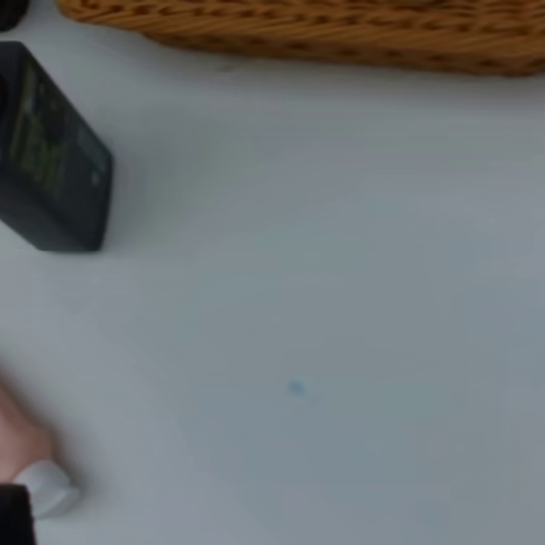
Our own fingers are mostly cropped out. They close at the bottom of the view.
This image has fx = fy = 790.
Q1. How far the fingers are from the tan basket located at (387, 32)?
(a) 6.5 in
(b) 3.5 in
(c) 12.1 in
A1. (c)

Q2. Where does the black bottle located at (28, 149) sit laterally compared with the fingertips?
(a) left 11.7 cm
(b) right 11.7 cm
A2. (a)

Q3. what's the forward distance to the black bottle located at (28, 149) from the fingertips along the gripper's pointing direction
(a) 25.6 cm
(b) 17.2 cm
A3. (a)

